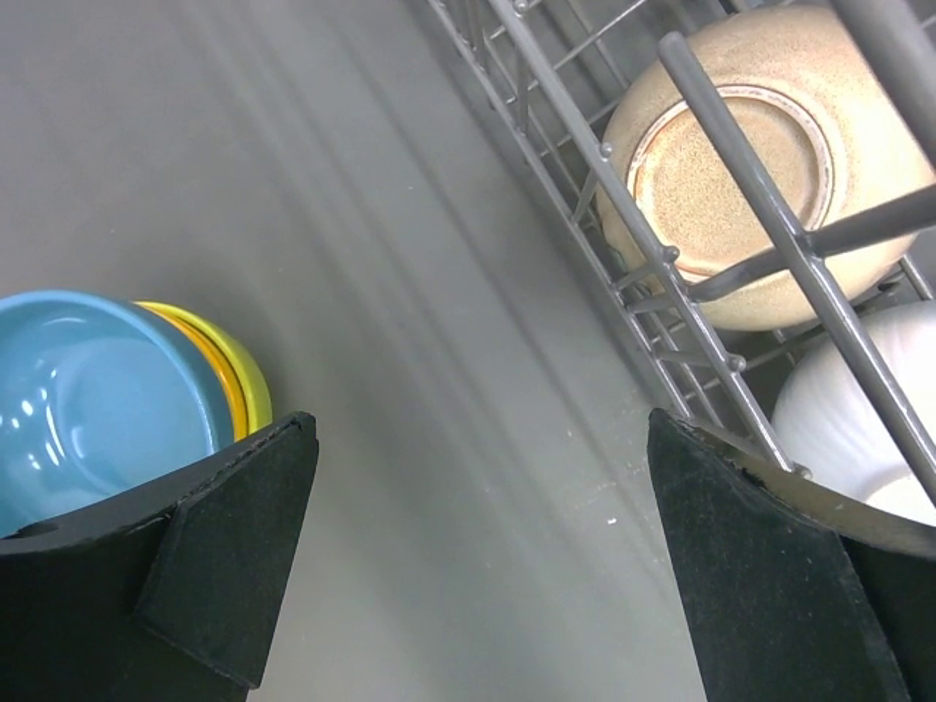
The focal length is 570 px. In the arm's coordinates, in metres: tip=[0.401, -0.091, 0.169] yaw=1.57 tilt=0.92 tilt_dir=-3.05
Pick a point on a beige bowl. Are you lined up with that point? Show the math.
Beige bowl: at (797, 87)
Going straight down, the gripper lands at: (520, 401)
Gap right in the image ≈ 0.089 m
Gap up in the image ≈ 0.094 m
Image right, in the arm's axes = (cos(yaw), sin(yaw)) = (cos(1.57), sin(1.57)) = (0.001, 1.000)
Image up, in the arm's axes = (-sin(yaw), cos(yaw)) = (-1.000, 0.001)
Move = gap right · image right + gap up · image up = 0.089 · (0.001, 1.000) + 0.094 · (-1.000, 0.001) = (-0.094, 0.089) m
New position = tip + move = (0.401, -0.091) + (-0.094, 0.089) = (0.307, -0.002) m
Distance to move = √((-0.094)² + 0.089²) = 0.129 m
Lined up (within 0.02 m)? 0.129 ≥ 0.02, so no
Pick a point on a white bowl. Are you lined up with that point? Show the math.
White bowl: at (829, 430)
Going straight down, the gripper lands at: (520, 401)
Gap right in the image ≈ 0.111 m
Gap up in the image ≈ -0.006 m
Image right, in the arm's axes = (cos(yaw), sin(yaw)) = (cos(1.57), sin(1.57)) = (0.001, 1.000)
Image up, in the arm's axes = (-sin(yaw), cos(yaw)) = (-1.000, 0.001)
Move = gap right · image right + gap up · image up = 0.111 · (0.001, 1.000) + (-0.006) · (-1.000, 0.001) = (0.006, 0.111) m
New position = tip + move = (0.401, -0.091) + (0.006, 0.111) = (0.407, 0.020) m
Distance to move = √(0.006² + 0.111²) = 0.111 m
Lined up (within 0.02 m)? 0.111 ≥ 0.02, so no
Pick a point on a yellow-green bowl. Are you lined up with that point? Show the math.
Yellow-green bowl: at (252, 379)
Going straight down, the gripper lands at: (520, 401)
Gap right in the image ≈ -0.118 m
Gap up in the image ≈ 0.013 m
Image right, in the arm's axes = (cos(yaw), sin(yaw)) = (cos(1.57), sin(1.57)) = (0.001, 1.000)
Image up, in the arm's axes = (-sin(yaw), cos(yaw)) = (-1.000, 0.001)
Move = gap right · image right + gap up · image up = -0.118 · (0.001, 1.000) + 0.013 · (-1.000, 0.001) = (-0.013, -0.118) m
New position = tip + move = (0.401, -0.091) + (-0.013, -0.118) = (0.388, -0.209) m
Distance to move = √((-0.013)² + (-0.118)²) = 0.119 m
Lined up (within 0.02 m)? 0.119 ≥ 0.02, so no
